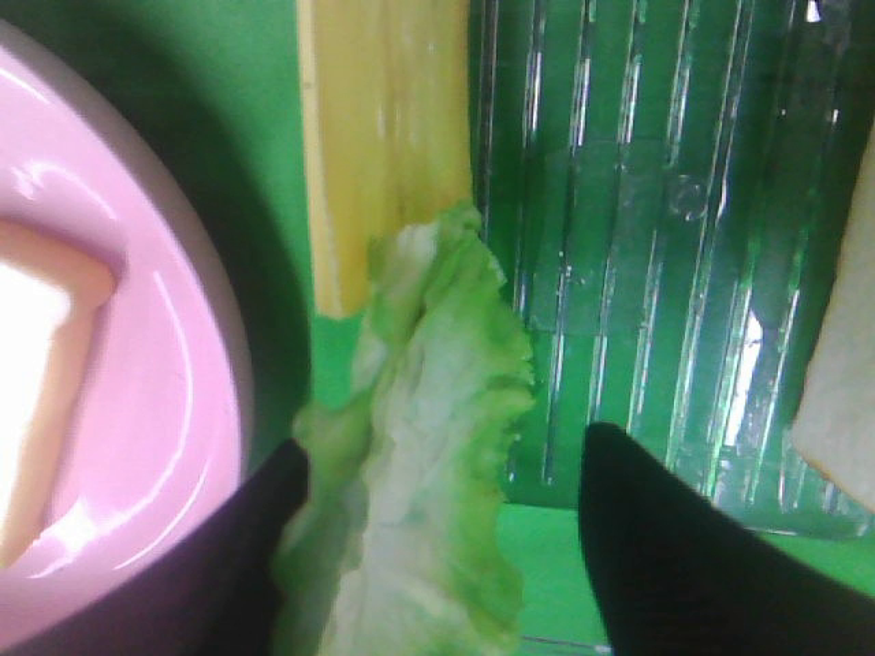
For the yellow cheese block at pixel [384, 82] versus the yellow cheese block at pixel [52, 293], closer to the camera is the yellow cheese block at pixel [384, 82].
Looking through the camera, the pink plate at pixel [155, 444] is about 0.217 meters away.
